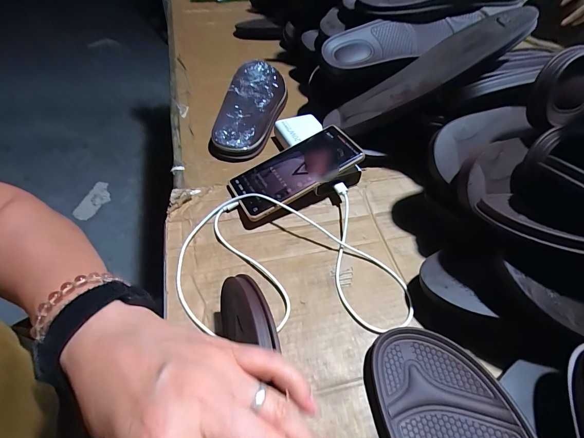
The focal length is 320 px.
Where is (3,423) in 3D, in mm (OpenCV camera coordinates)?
(-189, 134, 208)

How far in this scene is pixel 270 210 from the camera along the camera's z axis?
0.379m

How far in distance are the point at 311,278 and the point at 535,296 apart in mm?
200

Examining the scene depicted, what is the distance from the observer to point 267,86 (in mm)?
581

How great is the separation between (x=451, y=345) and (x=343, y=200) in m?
0.206

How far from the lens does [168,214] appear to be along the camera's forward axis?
0.388 m

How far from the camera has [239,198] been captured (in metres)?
0.391

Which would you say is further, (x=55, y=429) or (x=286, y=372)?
(x=55, y=429)

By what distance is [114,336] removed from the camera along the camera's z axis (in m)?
0.180

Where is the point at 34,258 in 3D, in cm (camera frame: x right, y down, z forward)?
(-20.6, 3.2, 25.5)

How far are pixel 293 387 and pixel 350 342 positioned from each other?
0.465 feet

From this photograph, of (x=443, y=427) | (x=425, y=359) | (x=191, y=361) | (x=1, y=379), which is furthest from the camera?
(x=425, y=359)

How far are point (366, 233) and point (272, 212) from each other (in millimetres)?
122

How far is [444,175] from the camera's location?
1.141 feet

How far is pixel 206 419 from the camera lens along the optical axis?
0.473 ft

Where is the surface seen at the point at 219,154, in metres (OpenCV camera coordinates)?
(-0.104, -0.091, 0.455)

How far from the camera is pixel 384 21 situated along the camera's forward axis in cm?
46.4

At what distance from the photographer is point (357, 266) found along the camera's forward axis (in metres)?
0.368

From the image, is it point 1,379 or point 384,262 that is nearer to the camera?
point 1,379

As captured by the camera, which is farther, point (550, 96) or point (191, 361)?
point (550, 96)

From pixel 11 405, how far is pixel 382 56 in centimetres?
51.6

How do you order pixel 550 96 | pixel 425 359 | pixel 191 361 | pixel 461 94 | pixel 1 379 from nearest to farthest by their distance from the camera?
pixel 191 361
pixel 1 379
pixel 425 359
pixel 550 96
pixel 461 94

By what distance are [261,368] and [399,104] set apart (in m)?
0.359
